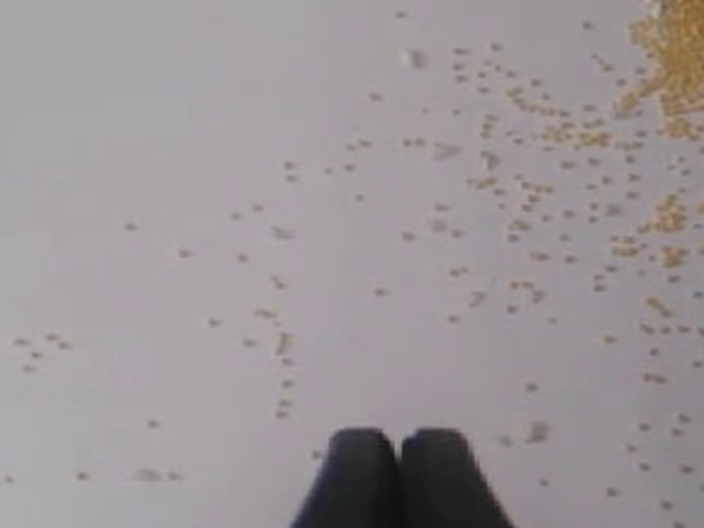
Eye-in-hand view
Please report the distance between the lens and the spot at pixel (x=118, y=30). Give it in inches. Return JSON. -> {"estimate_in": 10.4}
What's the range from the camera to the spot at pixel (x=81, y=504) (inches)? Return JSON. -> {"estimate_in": 10.0}
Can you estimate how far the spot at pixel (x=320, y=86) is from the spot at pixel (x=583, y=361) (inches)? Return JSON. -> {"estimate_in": 3.2}
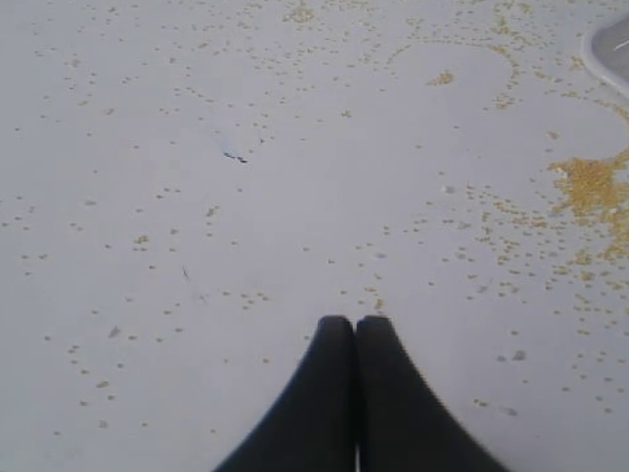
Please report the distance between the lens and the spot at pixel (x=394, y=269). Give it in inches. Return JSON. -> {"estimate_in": 10.5}
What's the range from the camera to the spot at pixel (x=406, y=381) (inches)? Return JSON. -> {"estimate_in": 3.6}
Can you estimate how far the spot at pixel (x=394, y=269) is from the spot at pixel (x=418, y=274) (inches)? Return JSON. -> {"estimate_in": 0.4}
